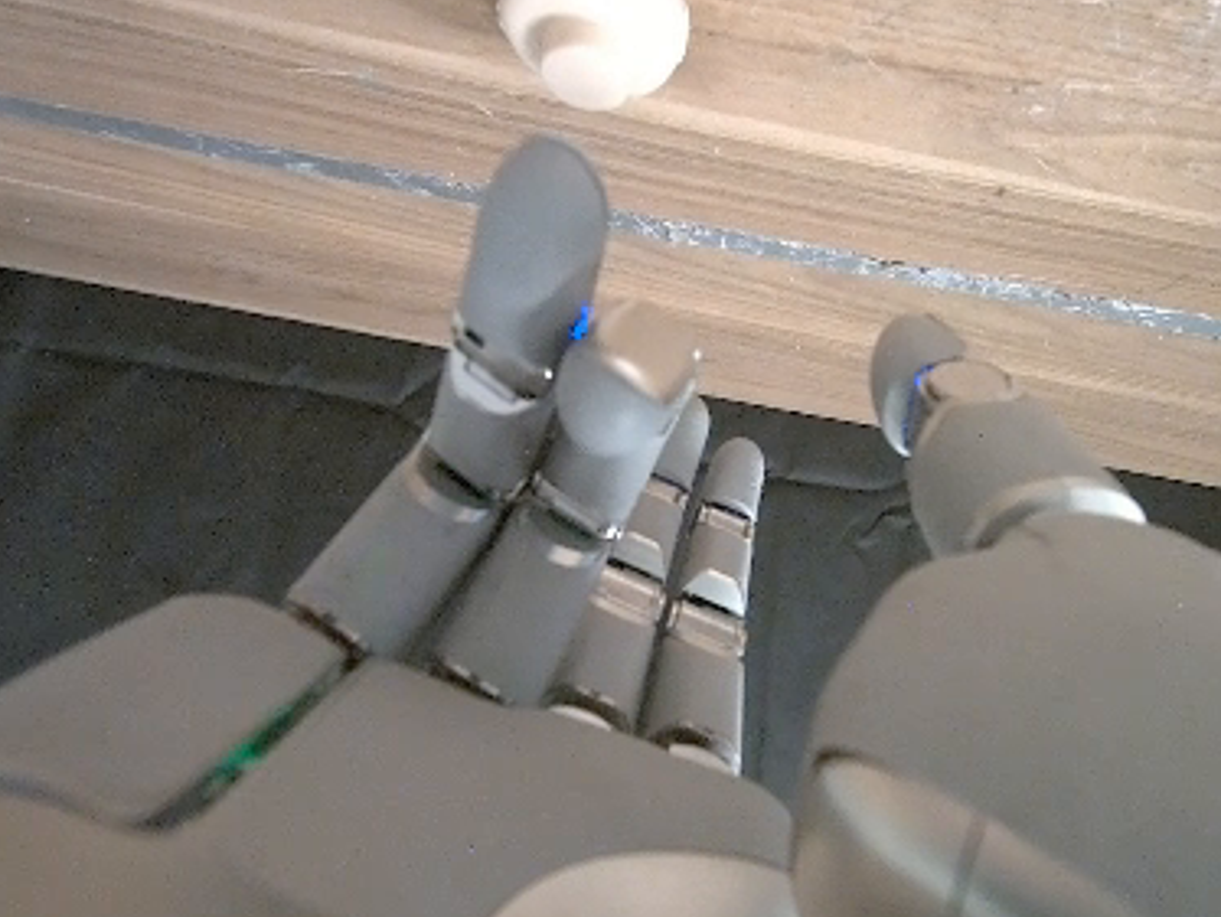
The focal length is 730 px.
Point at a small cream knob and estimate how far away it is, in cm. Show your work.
Pixel: (592, 1)
Edge pixels: (497, 16), (690, 16)
Apparent size = 690 − 497 = 193 px
Physical size ≈ 5.0 cm
Depth = focal length × physical size ÷ apparent size = 730 × 5.0 ÷ 193 = 18.9 cm
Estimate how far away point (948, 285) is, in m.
0.333
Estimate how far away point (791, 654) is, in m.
0.570
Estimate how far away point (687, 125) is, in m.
0.252
